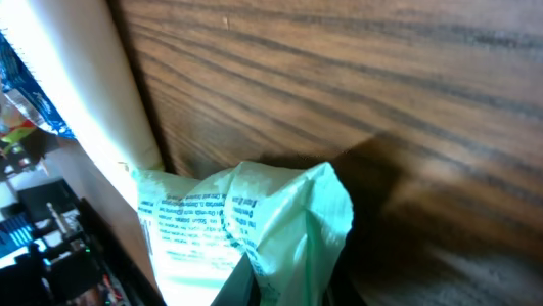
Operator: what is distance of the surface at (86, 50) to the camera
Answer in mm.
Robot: approx. 141 mm
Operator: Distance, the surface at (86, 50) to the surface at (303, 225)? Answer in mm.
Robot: approx. 121 mm
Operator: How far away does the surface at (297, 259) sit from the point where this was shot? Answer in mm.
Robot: approx. 78 mm
